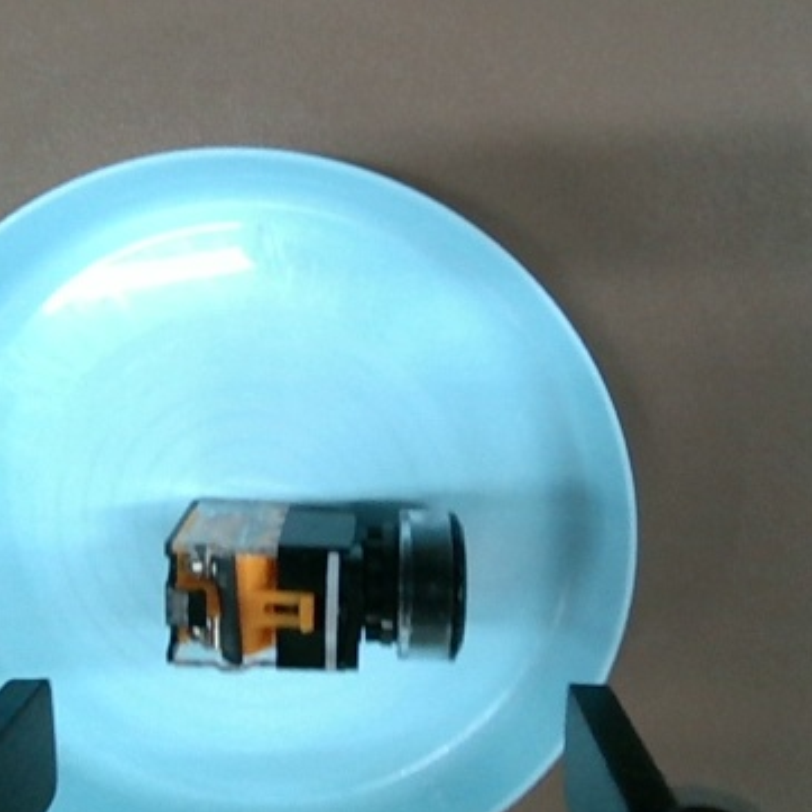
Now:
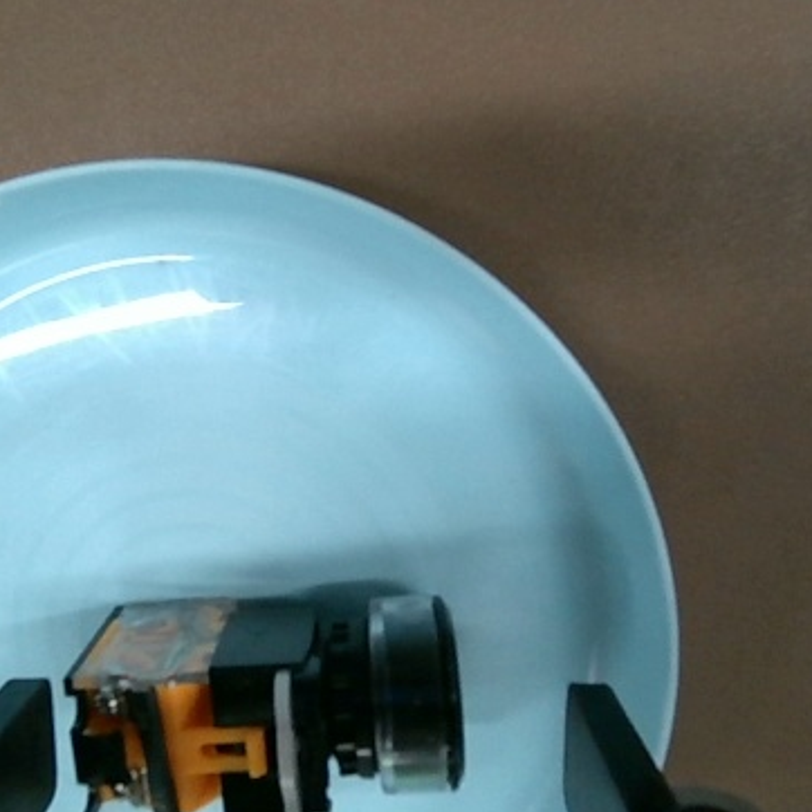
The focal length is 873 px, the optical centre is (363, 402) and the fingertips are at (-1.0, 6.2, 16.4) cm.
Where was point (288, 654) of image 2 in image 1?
[338, 540]
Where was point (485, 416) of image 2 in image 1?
[505, 379]
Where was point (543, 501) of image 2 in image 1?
[544, 453]
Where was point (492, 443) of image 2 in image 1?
[508, 401]
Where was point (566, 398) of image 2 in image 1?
[571, 373]
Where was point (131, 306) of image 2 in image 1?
[231, 260]
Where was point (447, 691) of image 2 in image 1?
[456, 585]
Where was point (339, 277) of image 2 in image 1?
[401, 255]
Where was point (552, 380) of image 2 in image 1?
[562, 357]
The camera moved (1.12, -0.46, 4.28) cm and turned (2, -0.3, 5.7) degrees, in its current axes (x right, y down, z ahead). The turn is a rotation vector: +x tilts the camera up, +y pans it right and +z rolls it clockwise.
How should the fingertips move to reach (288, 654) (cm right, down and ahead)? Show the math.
In image 1: (338, 540)
Lens distortion: small
Corrected for the turn = (338, 540) rotated by (-2, 0.3, -5.7) degrees = (358, 573)
Disparity in y = 573 − 654 = -81 px
Pixels from centre = 573 − 402 = 171 px
Depth = (focal length × move down − pixels from centre × move ahead) ÷ disparity = (873 × (-0.46) − 171 × 4.28) ÷ (-81) = (-401.58 − 731.88) ÷ (-81) = -1133.46 ÷ (-81) = 14.0 cm
Right of the camera = (x − centre x) × depth ÷ focal length = (288 − 363) × 14.0 ÷ 873 = -1.2 cm
Down from the camera = (y − centre y) × depth ÷ focal length = (654 − 402) × 14.0 ÷ 873 = 4.0 cm
Offset = (right, down, depth) − fingertips = (-1.2, 4.0, 14.0) − (-1.0, 6.2, 16.4) = (-0.2, -2.2, -2.4) cm
Is that point where the fingertips would close? no
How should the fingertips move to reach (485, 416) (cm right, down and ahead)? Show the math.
In image 1: (505, 379)
Lens distortion: small
Corrected for the turn = (505, 379) rotated by (-2, 0.3, -5.7) degrees = (508, 395)
Disparity in x = 508 − 485 = 23 px
Pixels from centre = 508 − 363 = 145 px
Depth = (focal length × move right − pixels from centre × move ahead) ÷ disparity = (873 × 1.12 − 145 × 4.28) ÷ 23 = (977.76 − 620.6) ÷ 23 = 357.16 ÷ 23 = 15.5 cm
Right of the camera = (x − centre x) × depth ÷ focal length = (485 − 363) × 15.5 ÷ 873 = 2.2 cm
Down from the camera = (y − centre y) × depth ÷ focal length = (416 − 402) × 15.5 ÷ 873 = 0.2 cm
Offset = (right, down, depth) − fingertips = (2.2, 0.2, 15.5) − (-1.0, 6.2, 16.4) = (3.2, -6.0, -0.9) cm
Is that point where the fingertips would close? no
